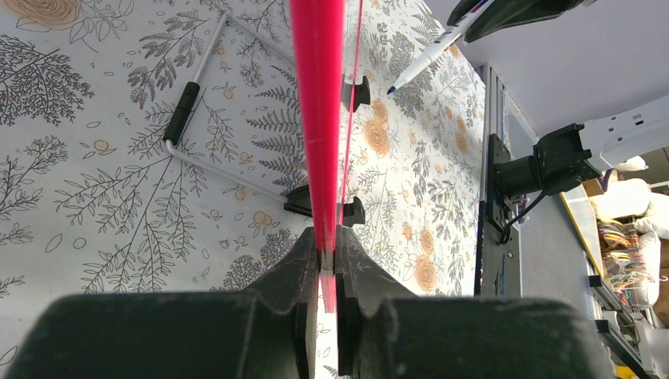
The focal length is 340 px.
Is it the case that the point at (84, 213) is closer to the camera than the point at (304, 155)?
Yes

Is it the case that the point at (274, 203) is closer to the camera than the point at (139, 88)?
No

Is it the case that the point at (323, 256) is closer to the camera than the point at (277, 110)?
Yes

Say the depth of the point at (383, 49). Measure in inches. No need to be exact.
~19 inches

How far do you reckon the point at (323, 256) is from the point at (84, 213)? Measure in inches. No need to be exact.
~7 inches

